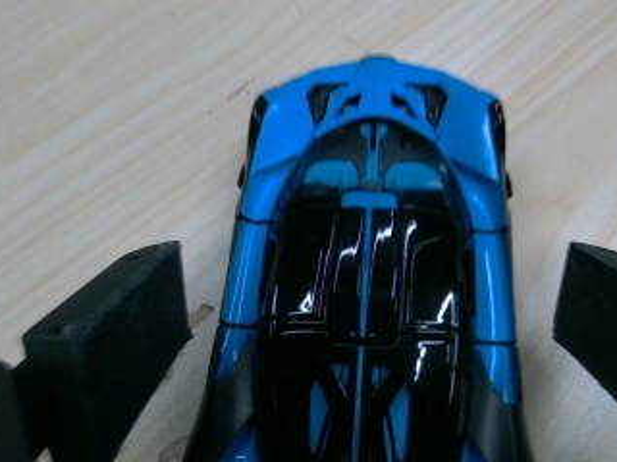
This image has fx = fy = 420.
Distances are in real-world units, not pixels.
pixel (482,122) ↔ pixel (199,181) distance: 0.089 m
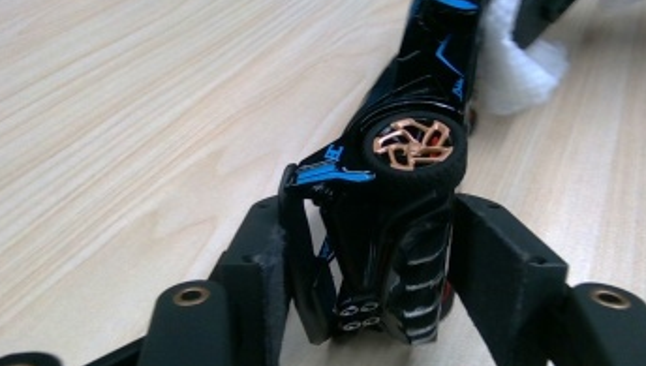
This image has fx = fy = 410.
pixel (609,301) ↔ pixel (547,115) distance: 0.157 m
